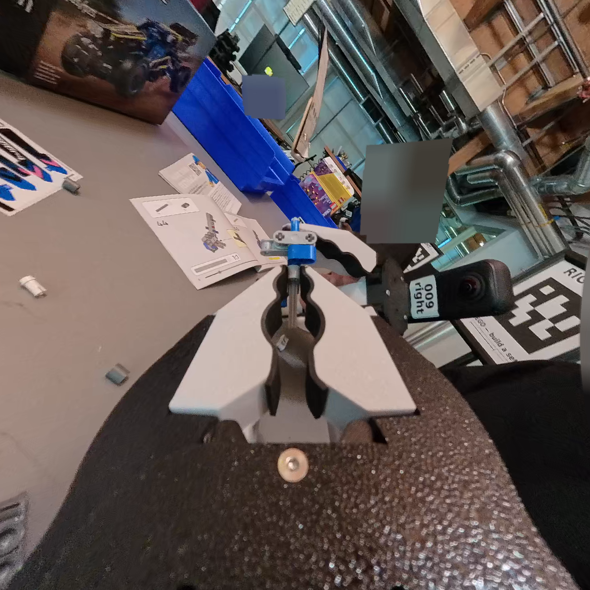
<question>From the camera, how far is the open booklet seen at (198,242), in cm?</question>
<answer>25.0</answer>
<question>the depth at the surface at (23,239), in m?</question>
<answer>0.138</answer>
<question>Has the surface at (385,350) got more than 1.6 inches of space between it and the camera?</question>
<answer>Yes</answer>
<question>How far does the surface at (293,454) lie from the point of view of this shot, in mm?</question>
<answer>52</answer>
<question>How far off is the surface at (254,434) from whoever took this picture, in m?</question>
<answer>0.171</answer>
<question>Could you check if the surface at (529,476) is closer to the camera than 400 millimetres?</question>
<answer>Yes</answer>
